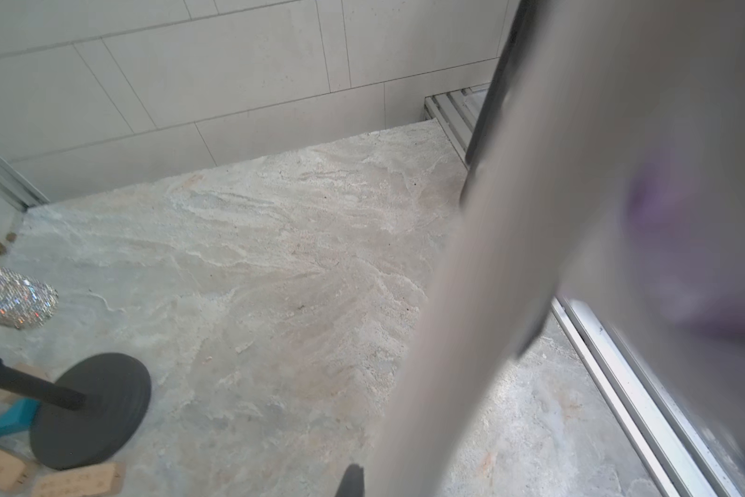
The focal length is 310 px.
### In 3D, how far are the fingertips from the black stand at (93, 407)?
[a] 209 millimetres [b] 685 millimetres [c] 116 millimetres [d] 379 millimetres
d

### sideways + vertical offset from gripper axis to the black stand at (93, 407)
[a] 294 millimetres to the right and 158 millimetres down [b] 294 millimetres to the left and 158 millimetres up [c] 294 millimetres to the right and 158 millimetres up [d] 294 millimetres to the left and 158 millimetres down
d

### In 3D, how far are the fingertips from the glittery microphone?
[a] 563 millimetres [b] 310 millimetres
b

